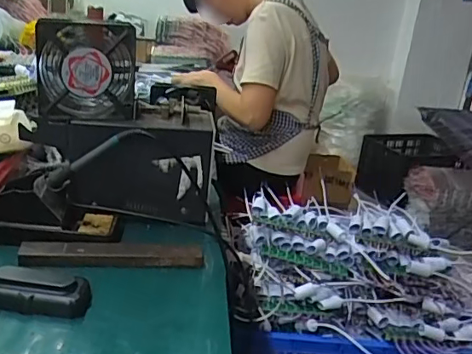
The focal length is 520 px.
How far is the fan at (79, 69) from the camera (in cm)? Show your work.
Edge pixels: (85, 20), (85, 119)
Real span ≈ 12.2 cm
Span in the image = 119 - 20 = 99 px
Distance = focal length × real span / span in the image = 520 × 12.2 / 99 = 64.1 cm
